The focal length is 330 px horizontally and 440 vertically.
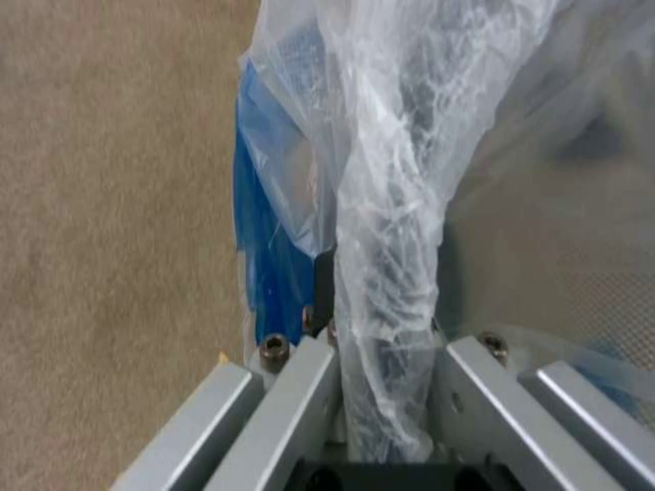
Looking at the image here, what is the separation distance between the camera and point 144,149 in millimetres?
390

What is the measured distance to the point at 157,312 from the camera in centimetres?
36.6

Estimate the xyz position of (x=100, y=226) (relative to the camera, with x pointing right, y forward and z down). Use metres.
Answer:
(-0.249, 0.366, -0.019)

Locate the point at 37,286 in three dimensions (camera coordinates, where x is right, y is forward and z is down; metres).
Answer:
(-0.301, 0.344, 0.030)

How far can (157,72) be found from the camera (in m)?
0.407

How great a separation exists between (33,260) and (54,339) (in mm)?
68

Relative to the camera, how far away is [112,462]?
0.335 meters

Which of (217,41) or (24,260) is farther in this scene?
(217,41)

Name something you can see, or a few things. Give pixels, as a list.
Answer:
- crinkled plastic liner [389,225]

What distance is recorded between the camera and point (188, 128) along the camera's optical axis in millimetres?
405

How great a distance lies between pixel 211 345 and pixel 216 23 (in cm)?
31.2

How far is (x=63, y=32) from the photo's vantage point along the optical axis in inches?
15.36

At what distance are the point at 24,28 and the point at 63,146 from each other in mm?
118

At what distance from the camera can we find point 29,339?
1.101 feet

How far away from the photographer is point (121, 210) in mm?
374

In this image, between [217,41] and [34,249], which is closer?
[34,249]

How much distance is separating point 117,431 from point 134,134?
9.80 inches
